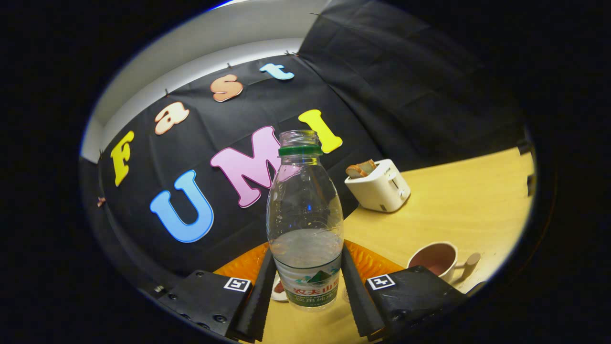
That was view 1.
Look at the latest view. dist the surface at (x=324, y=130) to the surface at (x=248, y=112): 0.415 m
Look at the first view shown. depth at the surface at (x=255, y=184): 0.613 m
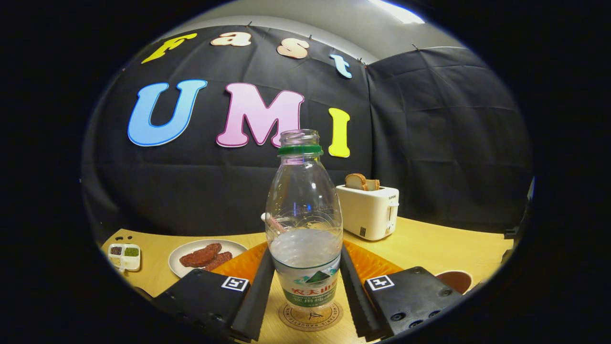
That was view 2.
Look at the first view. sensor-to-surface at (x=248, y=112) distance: 0.681 m
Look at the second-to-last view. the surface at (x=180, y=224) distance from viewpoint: 0.456 m
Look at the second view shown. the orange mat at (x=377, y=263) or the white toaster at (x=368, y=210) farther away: the white toaster
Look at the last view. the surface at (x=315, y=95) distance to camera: 0.656 m
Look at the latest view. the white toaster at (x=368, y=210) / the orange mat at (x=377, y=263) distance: 0.306 m
